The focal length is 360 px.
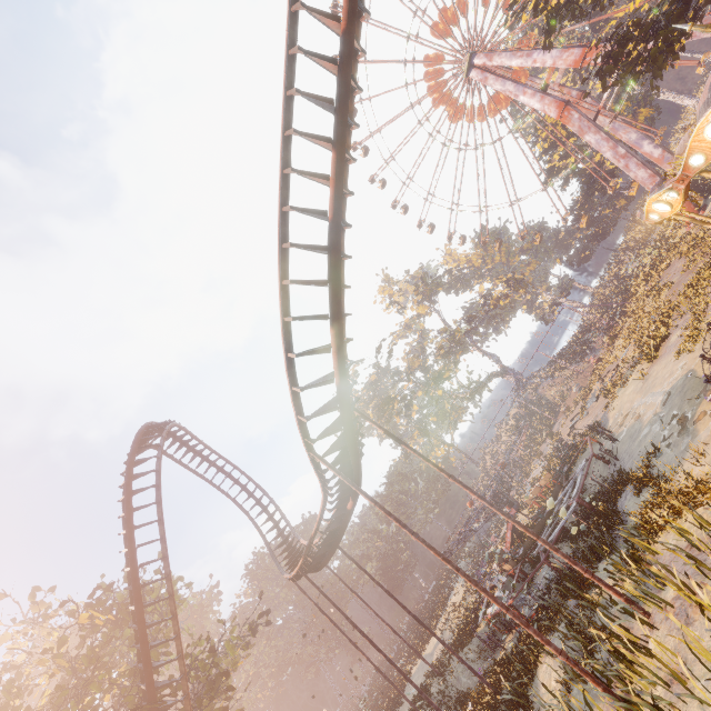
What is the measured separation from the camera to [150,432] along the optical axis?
72.2ft

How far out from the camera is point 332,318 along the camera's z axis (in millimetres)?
9578

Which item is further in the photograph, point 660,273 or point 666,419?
point 660,273

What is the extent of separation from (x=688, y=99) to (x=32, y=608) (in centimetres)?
11153

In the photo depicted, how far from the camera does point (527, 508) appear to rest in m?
28.2

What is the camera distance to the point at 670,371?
17.3 m

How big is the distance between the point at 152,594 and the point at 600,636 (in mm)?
23787

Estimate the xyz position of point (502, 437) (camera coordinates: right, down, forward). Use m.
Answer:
(21.18, 11.75, 51.16)

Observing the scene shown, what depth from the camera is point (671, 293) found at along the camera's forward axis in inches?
1005

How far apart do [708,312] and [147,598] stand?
1429 inches

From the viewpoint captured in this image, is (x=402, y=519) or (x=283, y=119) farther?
(x=402, y=519)

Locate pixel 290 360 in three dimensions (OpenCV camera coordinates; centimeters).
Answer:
(-177, 14, 970)

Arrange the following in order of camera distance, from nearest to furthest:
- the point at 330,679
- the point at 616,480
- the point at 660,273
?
the point at 616,480 < the point at 660,273 < the point at 330,679

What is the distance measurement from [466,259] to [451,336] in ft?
112

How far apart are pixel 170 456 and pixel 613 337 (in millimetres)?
43579

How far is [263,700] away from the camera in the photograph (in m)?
71.9

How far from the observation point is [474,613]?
22406 mm

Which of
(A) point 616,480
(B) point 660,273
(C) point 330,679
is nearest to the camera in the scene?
(A) point 616,480

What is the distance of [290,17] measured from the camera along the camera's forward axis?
852 centimetres

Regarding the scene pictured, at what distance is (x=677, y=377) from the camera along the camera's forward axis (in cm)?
1631

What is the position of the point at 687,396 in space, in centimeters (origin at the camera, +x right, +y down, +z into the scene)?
(1335, 163, 1431)

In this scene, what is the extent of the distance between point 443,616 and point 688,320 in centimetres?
2975

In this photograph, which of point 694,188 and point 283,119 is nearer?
point 283,119
